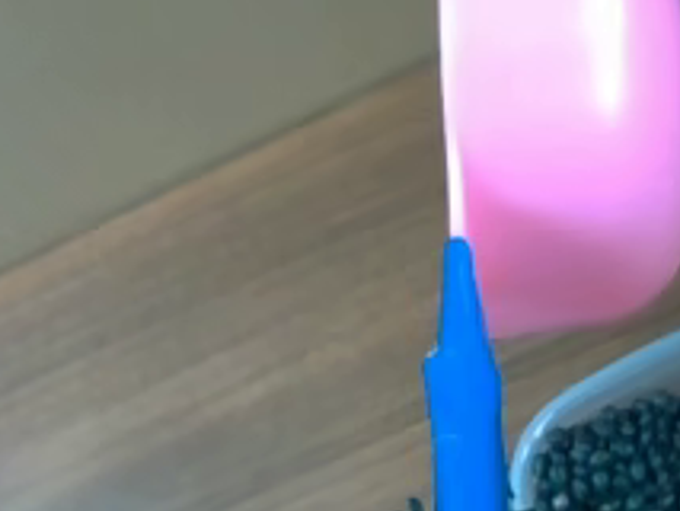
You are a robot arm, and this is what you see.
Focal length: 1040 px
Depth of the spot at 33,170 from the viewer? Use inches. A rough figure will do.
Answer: 26
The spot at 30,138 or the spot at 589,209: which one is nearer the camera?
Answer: spot at 589,209
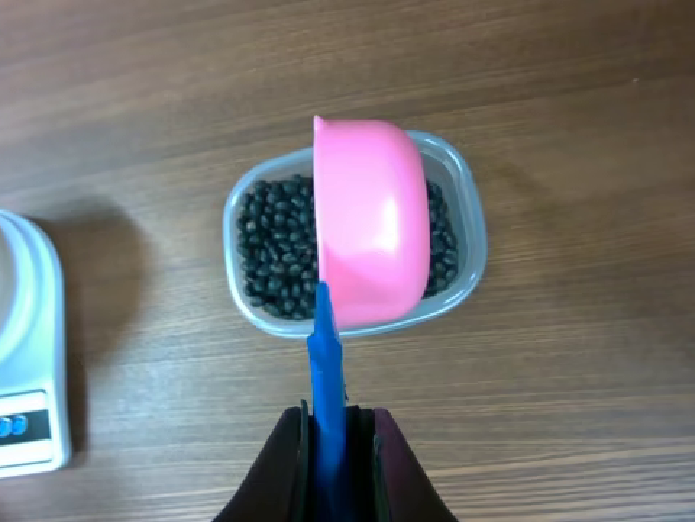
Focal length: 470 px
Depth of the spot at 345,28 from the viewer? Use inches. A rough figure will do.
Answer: 16
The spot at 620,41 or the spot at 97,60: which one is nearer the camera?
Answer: spot at 620,41
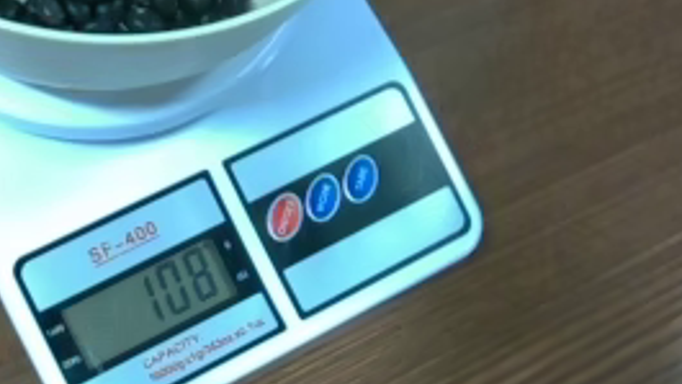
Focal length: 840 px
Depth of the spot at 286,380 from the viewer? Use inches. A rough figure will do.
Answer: 11
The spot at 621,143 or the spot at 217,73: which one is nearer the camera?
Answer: spot at 217,73
